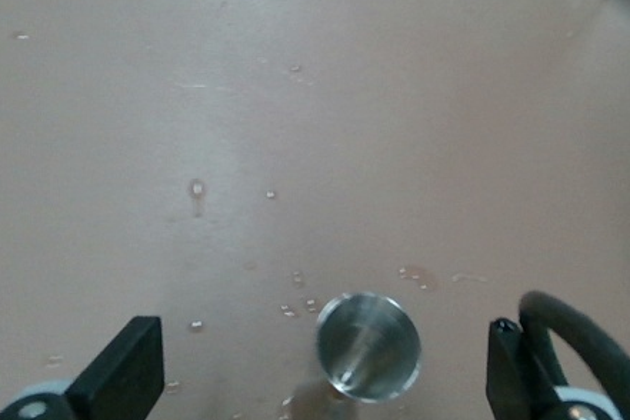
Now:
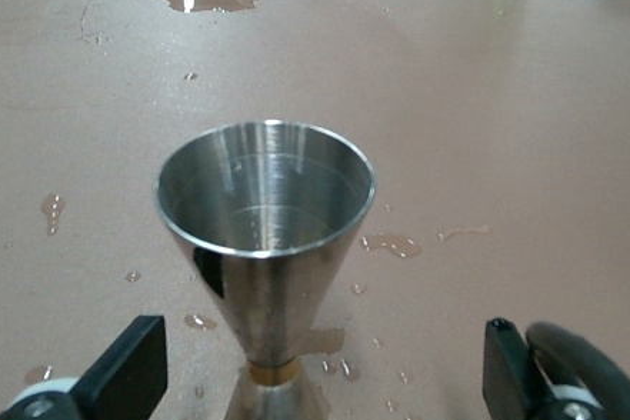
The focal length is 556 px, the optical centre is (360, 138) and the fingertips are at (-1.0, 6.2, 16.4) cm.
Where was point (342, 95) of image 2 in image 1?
[412, 113]
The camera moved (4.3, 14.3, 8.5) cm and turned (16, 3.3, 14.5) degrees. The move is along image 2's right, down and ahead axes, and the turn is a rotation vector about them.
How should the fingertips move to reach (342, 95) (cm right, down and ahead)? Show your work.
In image 1: (412, 113)
Lens distortion: small
Corrected for the turn = (412, 113) rotated by (-16, -3.3, -14.5) degrees = (393, 260)
Disparity in y = 260 − 95 = 165 px
Pixels from centre = 260 − 138 = 122 px
Depth = (focal length × move down − pixels from centre × move ahead) ÷ disparity = (556 × 14.3 − 122 × 8.5) ÷ 165 = (7950.8 − 1037) ÷ 165 = 6913.8 ÷ 165 = 41.9 cm
Right of the camera = (x − centre x) × depth ÷ focal length = (342 − 360) × 41.9 ÷ 556 = -1.4 cm
Down from the camera = (y − centre y) × depth ÷ focal length = (95 − 138) × 41.9 ÷ 556 = -3.2 cm
From the fingertips = (right, down, depth) − fingertips = (-1.4, -3.2, 41.9) − (-1.0, 6.2, 16.4) = (-0.4, -9.4, 25.5) cm
If I closed now, would that point be between the fingertips? no
